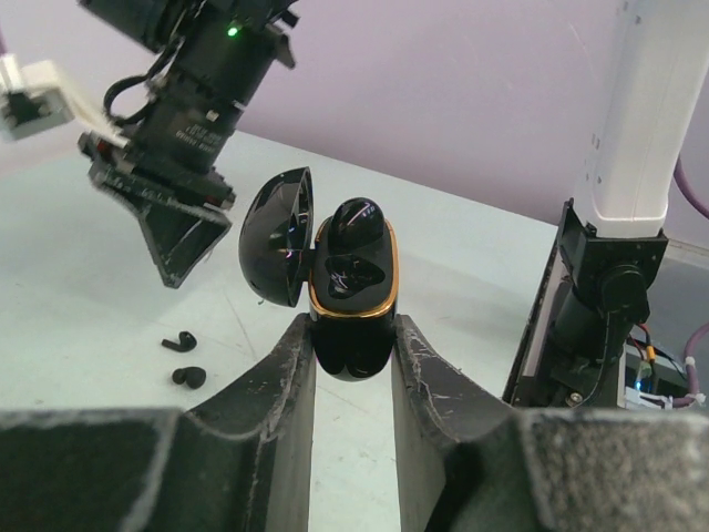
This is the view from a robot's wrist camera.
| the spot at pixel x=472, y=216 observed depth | 27 in |
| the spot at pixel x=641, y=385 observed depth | 17 in |
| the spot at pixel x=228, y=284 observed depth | 20 in |
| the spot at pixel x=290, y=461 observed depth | 3 in |
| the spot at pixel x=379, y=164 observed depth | 32 in |
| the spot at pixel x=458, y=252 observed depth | 24 in |
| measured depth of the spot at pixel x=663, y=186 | 13 in |
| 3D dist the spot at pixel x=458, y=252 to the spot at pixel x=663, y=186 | 11 in |
